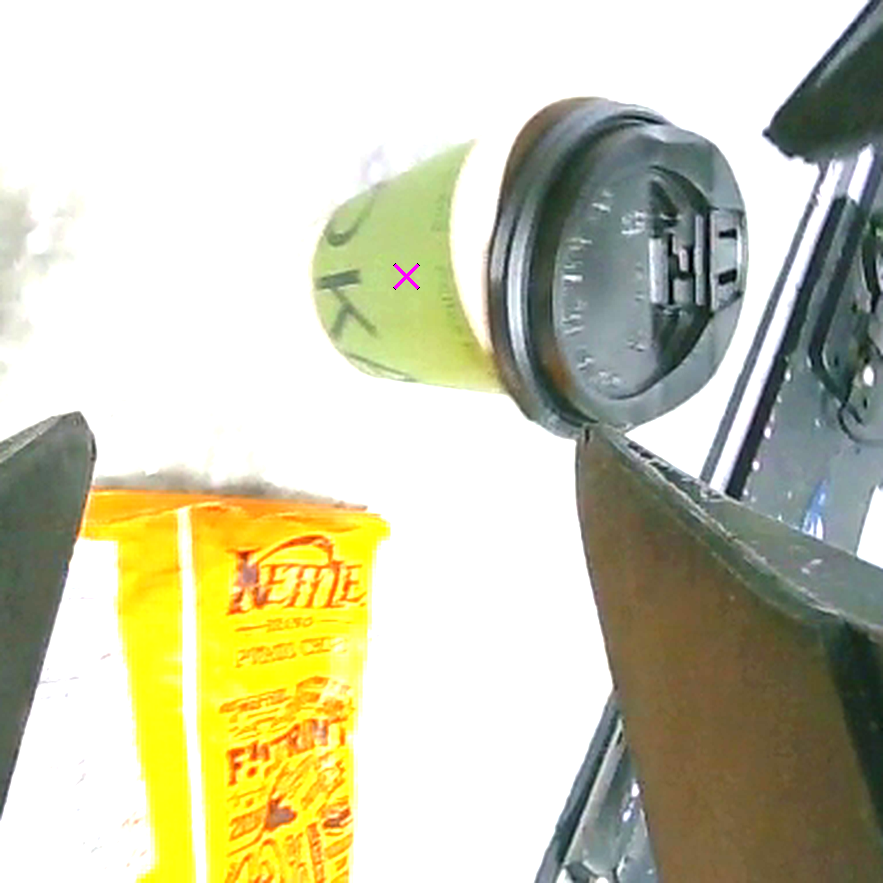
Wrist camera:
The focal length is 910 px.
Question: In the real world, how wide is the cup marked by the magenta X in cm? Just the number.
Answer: 11.6

